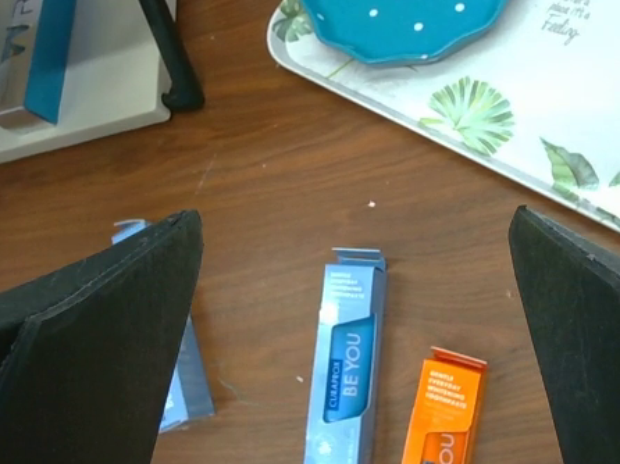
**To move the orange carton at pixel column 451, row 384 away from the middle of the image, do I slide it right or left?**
right

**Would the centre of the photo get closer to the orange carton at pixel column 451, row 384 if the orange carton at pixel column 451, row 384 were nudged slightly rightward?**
no

